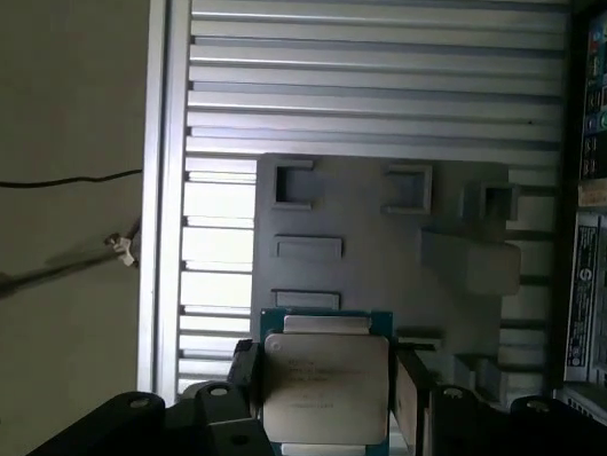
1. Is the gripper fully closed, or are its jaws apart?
Its jaws are apart, around an object.
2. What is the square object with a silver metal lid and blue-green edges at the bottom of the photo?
It is a computer processor (CPU).
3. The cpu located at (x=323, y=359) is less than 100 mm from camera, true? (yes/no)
no
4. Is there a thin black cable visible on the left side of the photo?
Yes, there is.
